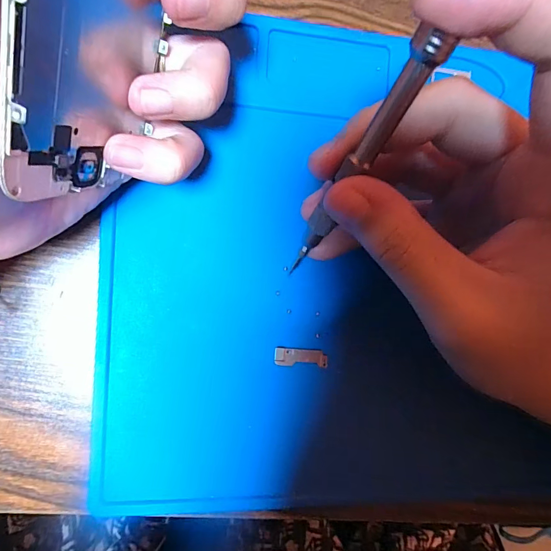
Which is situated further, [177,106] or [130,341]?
[130,341]

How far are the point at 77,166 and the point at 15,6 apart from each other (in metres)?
0.042

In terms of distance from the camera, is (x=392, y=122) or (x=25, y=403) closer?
(x=392, y=122)

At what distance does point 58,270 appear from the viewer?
0.160 meters

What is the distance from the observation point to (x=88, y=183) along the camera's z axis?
0.385 ft

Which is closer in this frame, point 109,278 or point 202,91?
point 202,91

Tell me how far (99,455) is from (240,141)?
154 millimetres

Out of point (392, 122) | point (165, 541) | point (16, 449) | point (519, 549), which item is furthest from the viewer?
point (519, 549)

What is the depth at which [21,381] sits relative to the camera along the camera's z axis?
0.158 metres

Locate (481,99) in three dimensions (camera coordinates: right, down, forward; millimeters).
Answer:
(66, -56, 117)

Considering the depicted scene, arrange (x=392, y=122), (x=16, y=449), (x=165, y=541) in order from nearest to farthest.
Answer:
(x=392, y=122) < (x=16, y=449) < (x=165, y=541)

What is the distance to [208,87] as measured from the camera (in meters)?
0.123

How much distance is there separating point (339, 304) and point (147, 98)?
0.116 metres

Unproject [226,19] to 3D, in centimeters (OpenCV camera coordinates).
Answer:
(-1.6, -8.6, 12.2)

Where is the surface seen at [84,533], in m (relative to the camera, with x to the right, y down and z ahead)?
(-0.154, 0.208, 0.294)

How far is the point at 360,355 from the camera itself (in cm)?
17.8

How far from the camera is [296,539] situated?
0.338m

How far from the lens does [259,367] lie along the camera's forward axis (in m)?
0.174

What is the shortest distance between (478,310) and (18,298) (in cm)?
18.1

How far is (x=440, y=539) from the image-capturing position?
0.364 meters

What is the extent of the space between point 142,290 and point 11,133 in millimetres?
92

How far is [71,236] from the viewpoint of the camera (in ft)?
0.526
